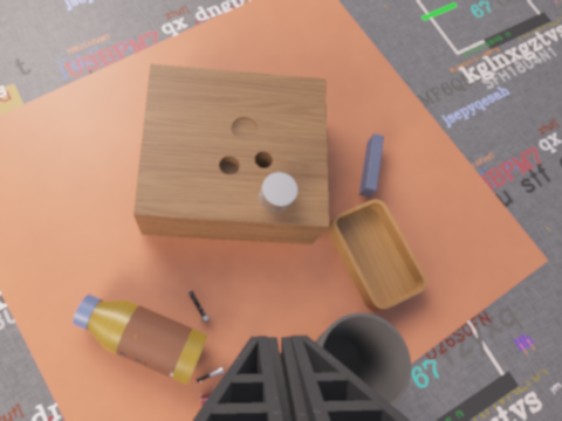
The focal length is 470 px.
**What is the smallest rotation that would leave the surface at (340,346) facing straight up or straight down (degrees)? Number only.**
0

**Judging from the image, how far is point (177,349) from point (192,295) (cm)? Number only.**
6.6

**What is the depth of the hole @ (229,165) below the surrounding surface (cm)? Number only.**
1.3

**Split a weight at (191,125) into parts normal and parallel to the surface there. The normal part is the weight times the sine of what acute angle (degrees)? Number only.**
90

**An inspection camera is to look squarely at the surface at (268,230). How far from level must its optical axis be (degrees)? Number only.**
0

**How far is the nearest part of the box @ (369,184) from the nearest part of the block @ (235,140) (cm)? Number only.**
5.3

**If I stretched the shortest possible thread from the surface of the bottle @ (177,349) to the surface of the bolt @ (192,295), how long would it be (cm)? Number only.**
1.4

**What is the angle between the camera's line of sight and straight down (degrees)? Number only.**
21

